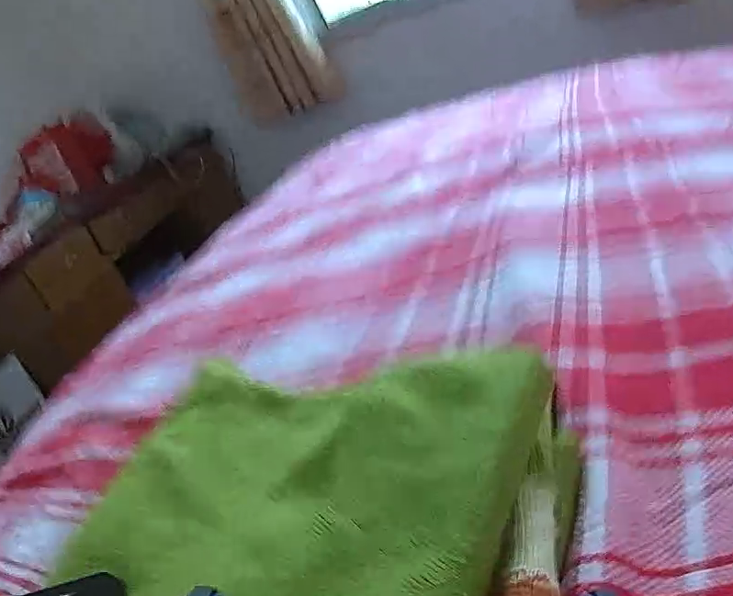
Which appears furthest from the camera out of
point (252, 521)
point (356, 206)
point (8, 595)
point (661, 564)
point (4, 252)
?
point (4, 252)

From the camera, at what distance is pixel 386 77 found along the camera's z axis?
2007 millimetres

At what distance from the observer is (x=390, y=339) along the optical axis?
13.32 inches

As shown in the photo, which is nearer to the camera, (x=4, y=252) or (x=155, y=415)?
(x=155, y=415)

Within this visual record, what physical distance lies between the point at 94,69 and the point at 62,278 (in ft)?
4.22

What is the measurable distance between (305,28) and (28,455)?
6.186 ft

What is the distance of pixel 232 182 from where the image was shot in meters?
2.37

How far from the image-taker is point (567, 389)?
0.739 ft

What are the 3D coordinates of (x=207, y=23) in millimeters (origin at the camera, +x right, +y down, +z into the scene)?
(-645, -1168, 2071)

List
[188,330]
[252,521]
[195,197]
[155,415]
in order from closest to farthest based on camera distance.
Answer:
[252,521] < [155,415] < [188,330] < [195,197]

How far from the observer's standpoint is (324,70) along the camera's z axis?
6.477 ft

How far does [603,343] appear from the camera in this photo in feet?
0.80

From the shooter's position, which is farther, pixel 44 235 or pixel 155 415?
pixel 44 235

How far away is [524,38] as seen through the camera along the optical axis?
69.66 inches

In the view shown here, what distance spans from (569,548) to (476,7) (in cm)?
198.4

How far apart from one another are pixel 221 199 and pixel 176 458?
2.16 meters

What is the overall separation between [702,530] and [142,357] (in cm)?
51.1

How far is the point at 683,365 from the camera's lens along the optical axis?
209mm

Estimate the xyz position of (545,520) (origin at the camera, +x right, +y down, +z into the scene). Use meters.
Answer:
(0.055, 0.066, 0.157)

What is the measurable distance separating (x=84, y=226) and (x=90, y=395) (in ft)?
4.53

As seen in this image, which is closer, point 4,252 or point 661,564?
point 661,564

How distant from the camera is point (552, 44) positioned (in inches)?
68.85

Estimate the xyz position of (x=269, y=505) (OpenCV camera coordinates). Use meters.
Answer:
(-0.036, 0.074, 0.192)
